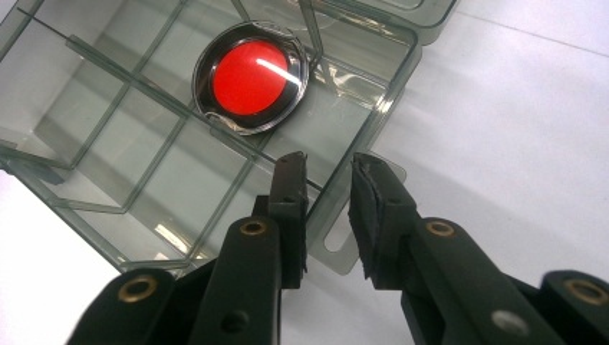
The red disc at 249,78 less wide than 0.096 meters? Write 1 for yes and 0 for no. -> 1
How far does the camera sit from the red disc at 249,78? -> 155 millimeters
